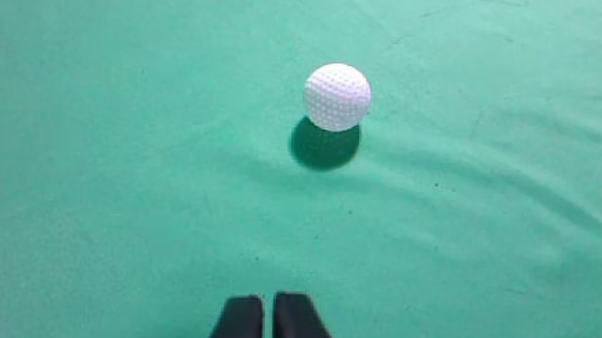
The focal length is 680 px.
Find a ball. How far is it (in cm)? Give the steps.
Pixel: (336, 88)
Edges: (337, 64), (337, 131)
Apparent size = 131 − 64 = 67 px
Real size ≈ 4.0 cm
Distance from the camera = focal length × real size ÷ apparent size = 680 × 4.0 ÷ 67 = 40.6 cm
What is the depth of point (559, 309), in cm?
34.6
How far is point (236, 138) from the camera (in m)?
0.419
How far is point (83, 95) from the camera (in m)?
0.445
